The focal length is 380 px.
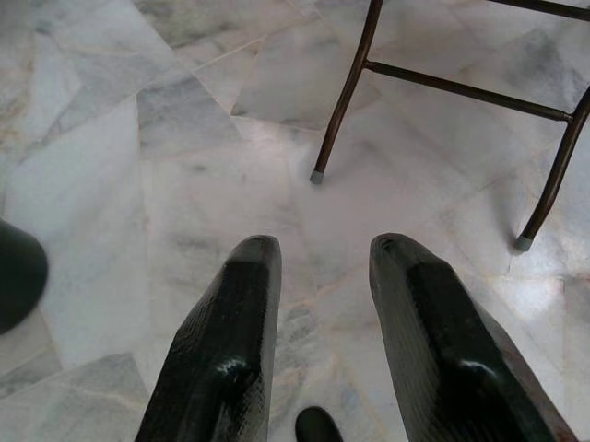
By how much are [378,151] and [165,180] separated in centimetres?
46.6

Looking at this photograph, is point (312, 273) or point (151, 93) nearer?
point (312, 273)

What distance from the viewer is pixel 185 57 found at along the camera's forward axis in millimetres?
910

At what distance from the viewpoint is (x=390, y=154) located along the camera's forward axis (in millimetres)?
810

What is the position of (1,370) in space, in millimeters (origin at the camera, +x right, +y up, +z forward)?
(-570, -281, 718)

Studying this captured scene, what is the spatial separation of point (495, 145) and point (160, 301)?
2.489 feet

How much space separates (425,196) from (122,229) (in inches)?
24.97

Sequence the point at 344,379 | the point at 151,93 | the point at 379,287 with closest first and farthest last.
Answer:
1. the point at 379,287
2. the point at 344,379
3. the point at 151,93

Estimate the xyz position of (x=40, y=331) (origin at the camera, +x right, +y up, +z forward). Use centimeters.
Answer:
(-51.1, -21.4, 73.7)

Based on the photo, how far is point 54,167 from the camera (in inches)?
33.44

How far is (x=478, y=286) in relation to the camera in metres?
0.689

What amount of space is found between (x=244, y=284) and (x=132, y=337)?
740 mm

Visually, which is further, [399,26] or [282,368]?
[399,26]

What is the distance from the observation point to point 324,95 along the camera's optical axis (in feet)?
2.806

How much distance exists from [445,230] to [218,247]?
1.477 ft

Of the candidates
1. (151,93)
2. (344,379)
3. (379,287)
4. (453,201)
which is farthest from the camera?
(151,93)

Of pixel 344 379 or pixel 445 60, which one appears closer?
pixel 344 379

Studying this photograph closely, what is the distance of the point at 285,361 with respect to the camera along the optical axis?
0.666 metres

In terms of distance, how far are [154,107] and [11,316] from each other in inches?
20.50

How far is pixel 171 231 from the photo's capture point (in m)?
0.775

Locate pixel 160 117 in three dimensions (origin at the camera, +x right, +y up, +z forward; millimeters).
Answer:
(-320, 244, 864)

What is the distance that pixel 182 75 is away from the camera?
89.5cm

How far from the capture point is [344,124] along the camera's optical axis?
0.833 meters
